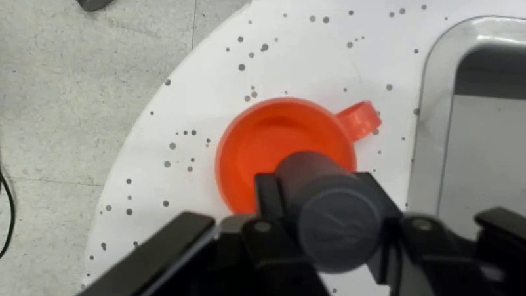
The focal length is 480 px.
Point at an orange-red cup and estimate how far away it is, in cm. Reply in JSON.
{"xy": [283, 126], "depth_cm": 23.2}
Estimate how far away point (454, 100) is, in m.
0.295
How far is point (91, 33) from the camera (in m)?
0.808
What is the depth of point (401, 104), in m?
0.234
